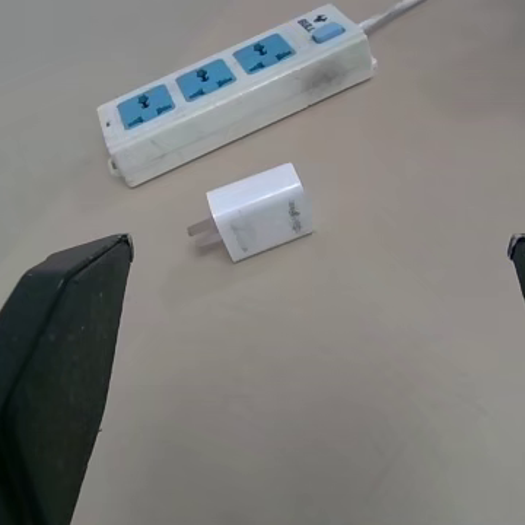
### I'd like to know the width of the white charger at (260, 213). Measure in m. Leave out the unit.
0.04

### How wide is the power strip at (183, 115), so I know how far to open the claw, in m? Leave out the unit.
0.06

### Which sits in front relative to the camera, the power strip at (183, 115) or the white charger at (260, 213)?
white charger

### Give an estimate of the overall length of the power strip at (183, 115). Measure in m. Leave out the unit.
0.18

